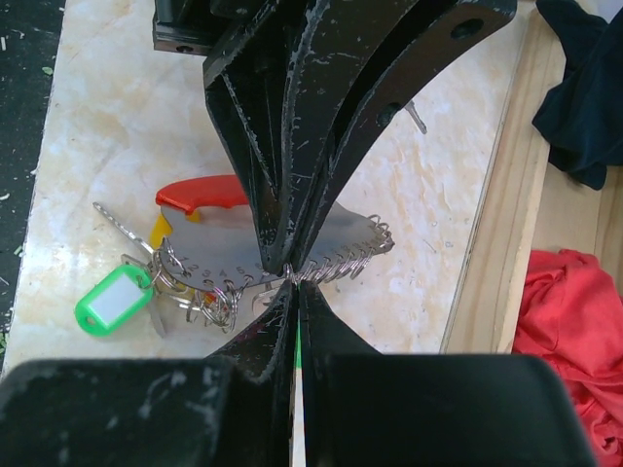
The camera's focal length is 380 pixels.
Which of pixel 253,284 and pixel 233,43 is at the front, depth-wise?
pixel 233,43
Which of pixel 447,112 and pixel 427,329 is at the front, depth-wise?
pixel 427,329
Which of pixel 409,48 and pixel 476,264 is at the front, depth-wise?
pixel 409,48
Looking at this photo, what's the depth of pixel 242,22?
about 108 millimeters
